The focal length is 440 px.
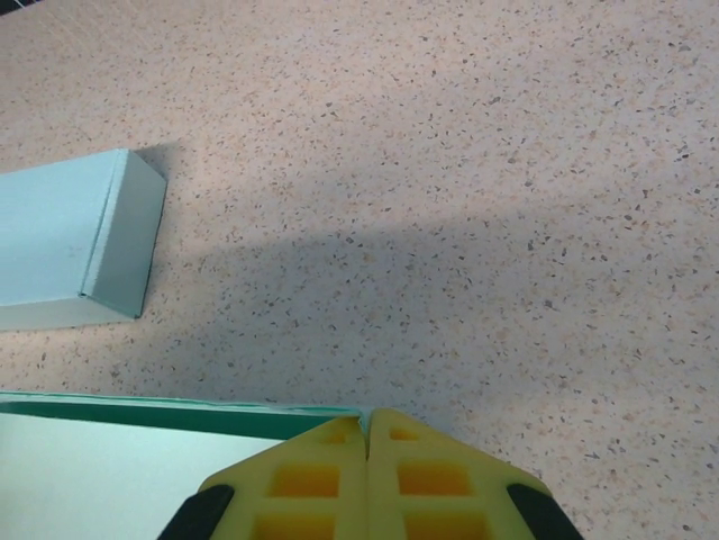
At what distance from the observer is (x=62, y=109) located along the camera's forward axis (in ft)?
1.279

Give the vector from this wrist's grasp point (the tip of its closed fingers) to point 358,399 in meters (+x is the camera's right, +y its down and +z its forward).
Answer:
(-0.002, 0.028, 0.128)

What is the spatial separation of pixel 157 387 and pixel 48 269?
0.096m

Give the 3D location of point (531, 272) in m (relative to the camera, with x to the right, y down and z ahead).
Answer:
(0.085, -0.001, 0.219)

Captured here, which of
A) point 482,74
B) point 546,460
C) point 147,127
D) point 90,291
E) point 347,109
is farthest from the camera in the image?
point 147,127

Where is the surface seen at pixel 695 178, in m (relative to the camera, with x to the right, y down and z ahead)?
(0.163, -0.047, 0.212)

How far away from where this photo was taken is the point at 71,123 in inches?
14.92

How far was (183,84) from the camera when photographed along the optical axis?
35.3cm

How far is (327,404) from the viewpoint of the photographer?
0.738ft

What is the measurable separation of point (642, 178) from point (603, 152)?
0.023 metres

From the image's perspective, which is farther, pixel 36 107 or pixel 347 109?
pixel 36 107

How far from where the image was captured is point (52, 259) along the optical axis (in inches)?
10.29

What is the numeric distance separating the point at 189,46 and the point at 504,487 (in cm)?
41.4

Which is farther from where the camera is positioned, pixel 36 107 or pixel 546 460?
pixel 36 107

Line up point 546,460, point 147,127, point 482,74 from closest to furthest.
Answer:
point 546,460 < point 482,74 < point 147,127

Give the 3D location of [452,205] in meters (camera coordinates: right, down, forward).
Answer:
(0.051, -0.039, 0.245)

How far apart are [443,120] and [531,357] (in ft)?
0.489

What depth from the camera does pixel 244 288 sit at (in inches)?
10.45

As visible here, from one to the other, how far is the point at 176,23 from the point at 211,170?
0.178m

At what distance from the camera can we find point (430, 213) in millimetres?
247

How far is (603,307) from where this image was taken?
0.668 feet

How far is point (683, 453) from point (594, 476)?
0.035 metres

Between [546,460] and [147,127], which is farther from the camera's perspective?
[147,127]

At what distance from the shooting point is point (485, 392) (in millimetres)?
206

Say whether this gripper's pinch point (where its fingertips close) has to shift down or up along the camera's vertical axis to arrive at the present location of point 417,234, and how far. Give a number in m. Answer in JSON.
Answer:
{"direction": "up", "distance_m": 0.057}

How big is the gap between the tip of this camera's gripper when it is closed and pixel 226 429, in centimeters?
5.2

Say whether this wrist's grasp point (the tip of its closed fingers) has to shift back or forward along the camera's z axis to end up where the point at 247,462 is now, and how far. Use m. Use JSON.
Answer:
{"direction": "back", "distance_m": 0.023}
